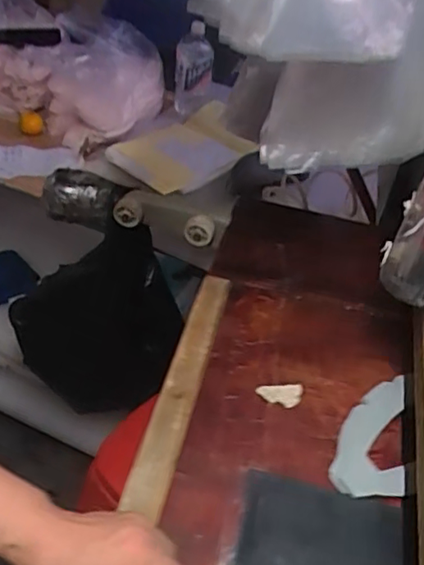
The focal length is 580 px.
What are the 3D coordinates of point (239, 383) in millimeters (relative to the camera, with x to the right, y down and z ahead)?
(28, 103, 601)

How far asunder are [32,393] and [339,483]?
1.036m

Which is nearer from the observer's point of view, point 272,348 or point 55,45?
point 272,348

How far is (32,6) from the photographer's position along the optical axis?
128.4 centimetres

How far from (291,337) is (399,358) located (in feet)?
0.387

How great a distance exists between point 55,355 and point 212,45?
0.723 m

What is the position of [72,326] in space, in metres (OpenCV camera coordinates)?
(-0.259, 0.082, 1.084)

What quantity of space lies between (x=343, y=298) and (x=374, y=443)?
20.6 cm

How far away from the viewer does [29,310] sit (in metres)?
1.064

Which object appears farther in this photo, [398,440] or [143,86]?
[143,86]

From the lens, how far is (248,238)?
30.79 inches

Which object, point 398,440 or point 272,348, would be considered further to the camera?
point 272,348

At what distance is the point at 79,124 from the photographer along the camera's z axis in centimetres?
119.9

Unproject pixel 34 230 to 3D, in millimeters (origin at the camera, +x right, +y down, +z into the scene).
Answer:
(-453, -134, 1485)

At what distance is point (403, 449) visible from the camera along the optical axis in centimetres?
55.9

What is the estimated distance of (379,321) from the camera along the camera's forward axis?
0.699 metres

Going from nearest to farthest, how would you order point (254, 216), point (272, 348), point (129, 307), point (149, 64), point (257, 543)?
1. point (257, 543)
2. point (272, 348)
3. point (254, 216)
4. point (129, 307)
5. point (149, 64)

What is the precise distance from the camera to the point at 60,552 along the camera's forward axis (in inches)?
15.31

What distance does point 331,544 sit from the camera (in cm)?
46.5

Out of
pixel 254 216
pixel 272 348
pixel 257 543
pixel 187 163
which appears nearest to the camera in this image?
pixel 257 543

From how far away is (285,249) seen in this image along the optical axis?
768 millimetres

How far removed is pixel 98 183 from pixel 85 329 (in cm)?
33.5

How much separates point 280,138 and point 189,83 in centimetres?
77.7
